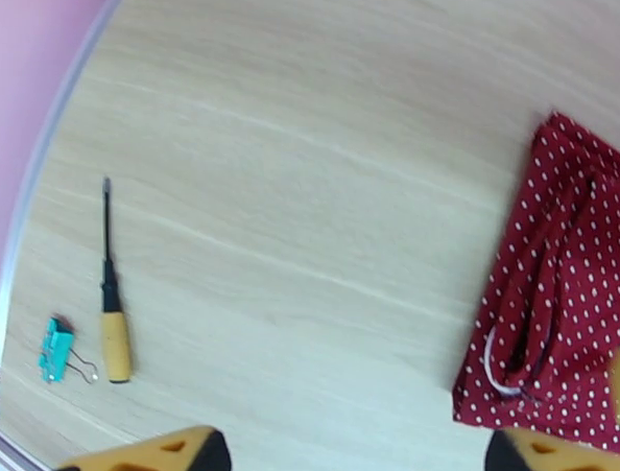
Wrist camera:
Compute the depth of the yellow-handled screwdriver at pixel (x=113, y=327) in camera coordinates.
~12in.
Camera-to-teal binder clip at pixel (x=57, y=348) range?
~12in.
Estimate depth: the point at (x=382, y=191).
~12in.
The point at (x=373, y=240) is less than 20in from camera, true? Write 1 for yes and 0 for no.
1
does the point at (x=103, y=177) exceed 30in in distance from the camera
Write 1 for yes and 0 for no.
0
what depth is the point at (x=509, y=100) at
~12in.
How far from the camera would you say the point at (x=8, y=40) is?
~11in.
